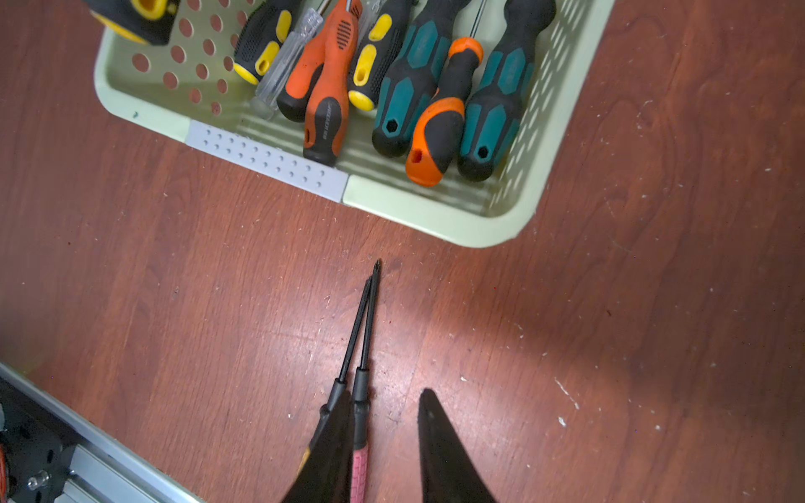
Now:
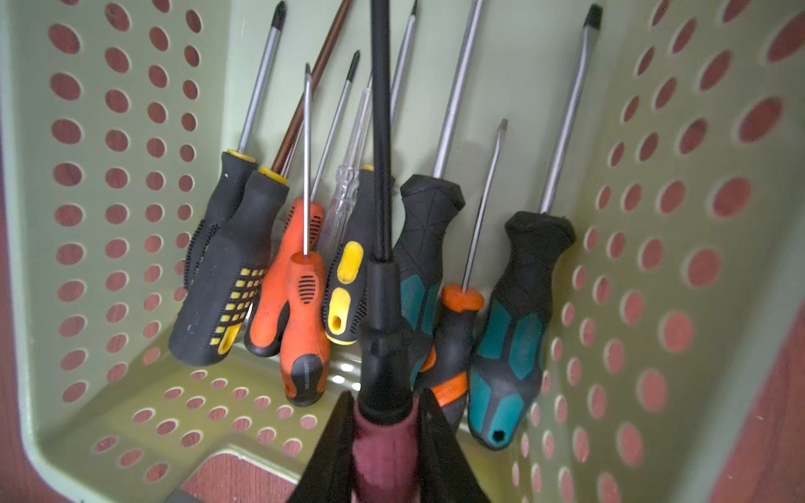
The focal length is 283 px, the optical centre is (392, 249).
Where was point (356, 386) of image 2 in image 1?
[362, 165]
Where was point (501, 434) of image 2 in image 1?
[485, 150]
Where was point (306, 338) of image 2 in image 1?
[334, 82]
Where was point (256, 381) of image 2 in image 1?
hidden
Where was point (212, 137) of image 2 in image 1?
out of view
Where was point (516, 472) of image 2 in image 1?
[493, 194]
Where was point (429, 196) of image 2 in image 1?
out of view
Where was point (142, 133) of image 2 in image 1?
out of view
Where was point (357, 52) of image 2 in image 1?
out of view
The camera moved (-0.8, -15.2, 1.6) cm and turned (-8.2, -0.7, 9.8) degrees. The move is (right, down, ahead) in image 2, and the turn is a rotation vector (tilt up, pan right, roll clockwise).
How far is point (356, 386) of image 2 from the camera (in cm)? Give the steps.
In image 1: (362, 165)
Lens distortion: small, but non-square pixels can throw off triangulation
Estimated depth ≈ 16.7 cm
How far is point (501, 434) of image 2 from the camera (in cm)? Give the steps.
In image 1: (485, 150)
Lens distortion: small, but non-square pixels can throw off triangulation
Estimated depth ≈ 12.4 cm
